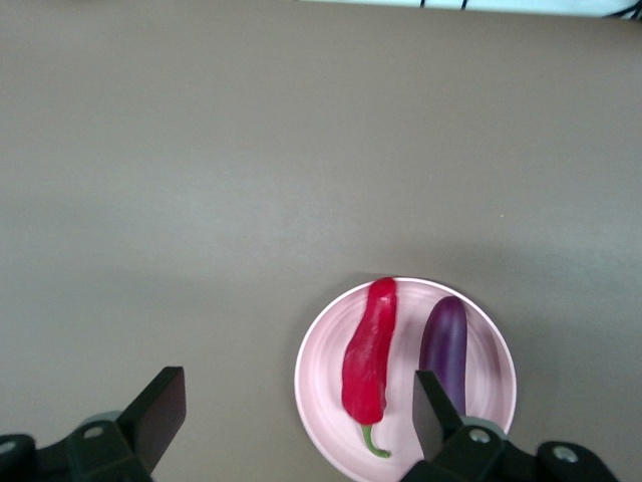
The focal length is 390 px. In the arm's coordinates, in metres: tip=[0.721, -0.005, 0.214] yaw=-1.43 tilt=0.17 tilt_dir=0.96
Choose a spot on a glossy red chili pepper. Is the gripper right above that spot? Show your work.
Glossy red chili pepper: at (368, 353)
Spot straight below the gripper: (340, 316)
Offset right in the picture ≈ 0.026 m
Offset up in the picture ≈ -0.031 m
Picture right, in the arm's axes = (cos(yaw), sin(yaw)) = (cos(-1.43), sin(-1.43)) = (0.140, -0.990)
Picture up, in the arm's axes = (-sin(yaw), cos(yaw)) = (0.990, 0.140)
Move = offset right × picture right + offset up × picture up = 0.026 × (0.140, -0.990) + (-0.031) × (0.990, 0.140) = (-0.027, -0.030) m
Target = tip + move = (0.721, -0.005) + (-0.027, -0.030) = (0.694, -0.035) m
Distance to move = √((-0.027)² + (-0.030)²) = 0.040 m
Lined up (within 0.02 m)? 0.040 ≥ 0.02, so no
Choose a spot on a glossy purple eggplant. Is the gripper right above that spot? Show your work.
Glossy purple eggplant: at (443, 347)
Spot straight below the gripper: (340, 316)
Offset right in the picture ≈ 0.090 m
Offset up in the picture ≈ -0.022 m
Picture right, in the arm's axes = (cos(yaw), sin(yaw)) = (cos(-1.43), sin(-1.43)) = (0.140, -0.990)
Picture up, in the arm's axes = (-sin(yaw), cos(yaw)) = (0.990, 0.140)
Move = offset right × picture right + offset up × picture up = 0.090 × (0.140, -0.990) + (-0.022) × (0.990, 0.140) = (-0.009, -0.092) m
Target = tip + move = (0.721, -0.005) + (-0.009, -0.092) = (0.712, -0.097) m
Distance to move = √((-0.009)² + (-0.092)²) = 0.092 m
Lined up (within 0.02 m)? 0.092 ≥ 0.02, so no
